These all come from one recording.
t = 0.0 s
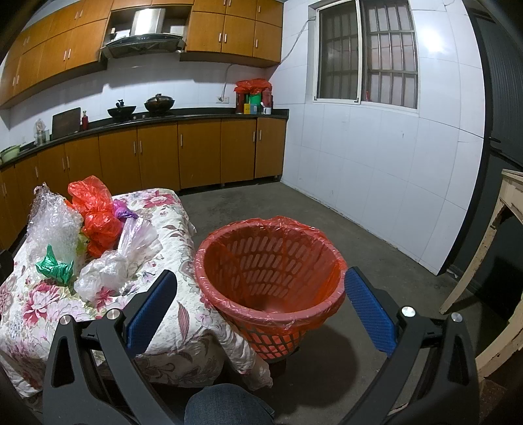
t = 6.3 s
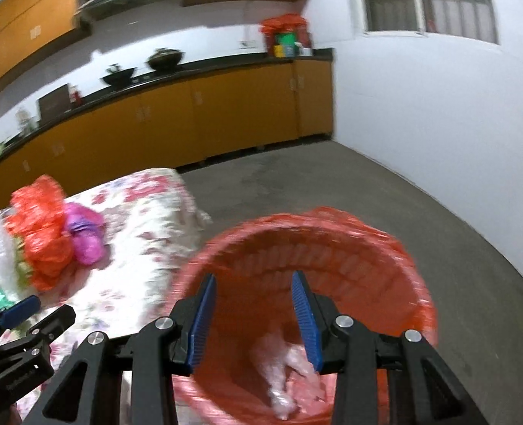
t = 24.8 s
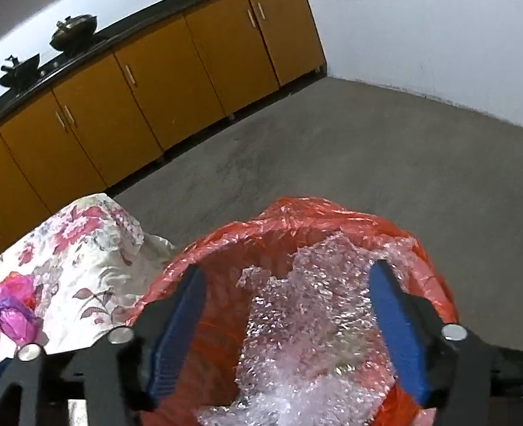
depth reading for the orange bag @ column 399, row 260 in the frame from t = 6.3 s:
24 cm
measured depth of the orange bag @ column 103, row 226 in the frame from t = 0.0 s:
29 cm
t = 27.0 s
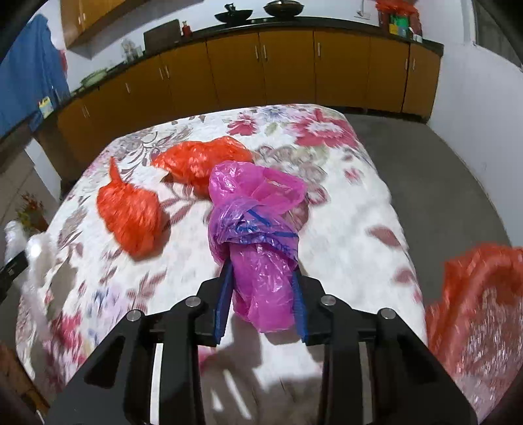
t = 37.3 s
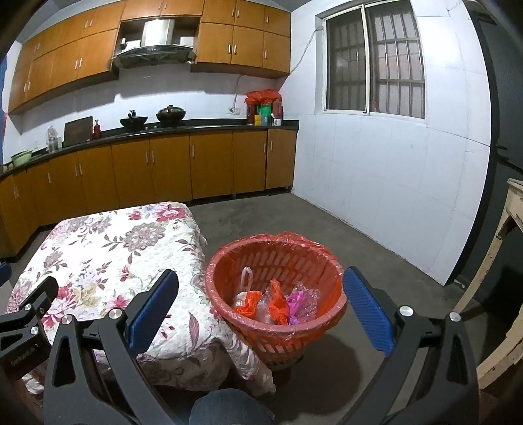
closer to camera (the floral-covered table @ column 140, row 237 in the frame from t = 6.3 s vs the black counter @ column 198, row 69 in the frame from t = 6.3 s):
the floral-covered table
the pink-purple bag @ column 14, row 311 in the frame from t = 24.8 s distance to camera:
31 cm
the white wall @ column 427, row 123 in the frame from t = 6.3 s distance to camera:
106 cm
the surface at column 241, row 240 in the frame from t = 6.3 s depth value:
31 cm
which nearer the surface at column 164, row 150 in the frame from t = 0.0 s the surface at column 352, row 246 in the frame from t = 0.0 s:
the surface at column 352, row 246 in the frame from t = 0.0 s
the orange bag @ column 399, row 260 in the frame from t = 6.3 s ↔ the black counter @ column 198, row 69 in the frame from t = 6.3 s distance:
171 cm
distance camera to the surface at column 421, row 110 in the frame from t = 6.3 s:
106 cm
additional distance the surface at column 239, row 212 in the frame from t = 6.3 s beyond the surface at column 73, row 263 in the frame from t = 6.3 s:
99 cm
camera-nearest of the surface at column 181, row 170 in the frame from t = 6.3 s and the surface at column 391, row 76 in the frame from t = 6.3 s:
the surface at column 391, row 76 in the frame from t = 6.3 s
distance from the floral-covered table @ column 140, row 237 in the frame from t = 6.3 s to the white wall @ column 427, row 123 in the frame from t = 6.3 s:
148 cm
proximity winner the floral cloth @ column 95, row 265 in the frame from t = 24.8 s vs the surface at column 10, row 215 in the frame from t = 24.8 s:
the floral cloth @ column 95, row 265 in the frame from t = 24.8 s
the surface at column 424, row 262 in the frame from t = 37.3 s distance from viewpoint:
102 cm
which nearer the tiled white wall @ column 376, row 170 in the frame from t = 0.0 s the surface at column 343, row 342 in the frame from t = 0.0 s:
the surface at column 343, row 342 in the frame from t = 0.0 s
